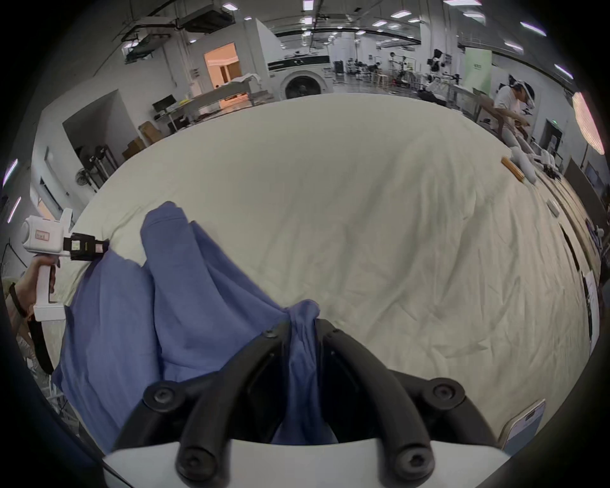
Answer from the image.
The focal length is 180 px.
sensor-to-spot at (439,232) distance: 13.7 centimeters
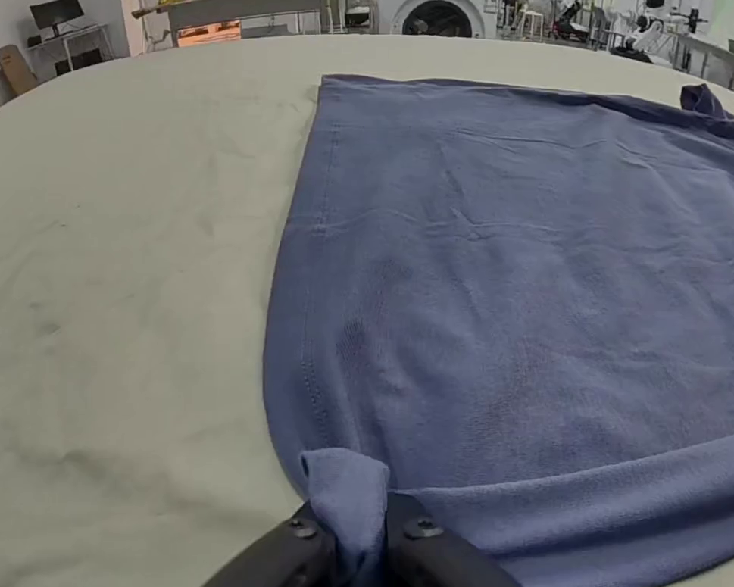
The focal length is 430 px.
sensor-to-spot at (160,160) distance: 28.9 centimeters
